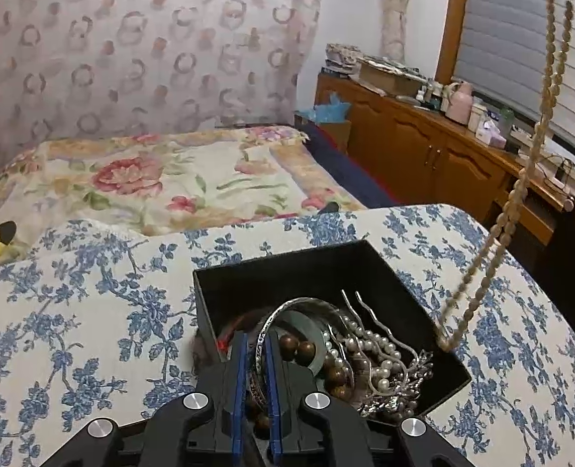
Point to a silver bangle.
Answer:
[296,307]

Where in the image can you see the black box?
[302, 268]

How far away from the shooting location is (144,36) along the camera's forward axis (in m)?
1.445

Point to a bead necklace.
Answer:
(550, 87)

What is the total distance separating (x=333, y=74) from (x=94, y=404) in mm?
2303

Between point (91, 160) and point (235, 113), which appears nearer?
point (91, 160)

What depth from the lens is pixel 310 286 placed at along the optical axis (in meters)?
0.222

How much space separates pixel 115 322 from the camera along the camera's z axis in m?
0.197

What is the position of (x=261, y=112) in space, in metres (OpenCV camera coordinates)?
(-0.167, -0.860, 2.074)

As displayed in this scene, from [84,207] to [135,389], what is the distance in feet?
2.609

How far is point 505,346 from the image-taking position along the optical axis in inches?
9.24

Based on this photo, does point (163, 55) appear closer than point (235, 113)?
Yes

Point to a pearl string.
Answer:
(384, 384)

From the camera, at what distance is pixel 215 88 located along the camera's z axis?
1.853m

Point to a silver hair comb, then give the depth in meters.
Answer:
(377,324), 0.215 meters

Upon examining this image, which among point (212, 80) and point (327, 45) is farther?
point (327, 45)

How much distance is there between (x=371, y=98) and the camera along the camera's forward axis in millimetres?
1702

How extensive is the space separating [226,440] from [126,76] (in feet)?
6.675

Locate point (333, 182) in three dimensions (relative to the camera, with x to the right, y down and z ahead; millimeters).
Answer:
(165, -181, 1076)

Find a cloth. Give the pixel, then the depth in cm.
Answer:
(56, 324), 18.2 cm

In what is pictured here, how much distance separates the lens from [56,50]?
3.931 ft

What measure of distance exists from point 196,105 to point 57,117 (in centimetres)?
92.8

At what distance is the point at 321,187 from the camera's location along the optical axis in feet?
3.344
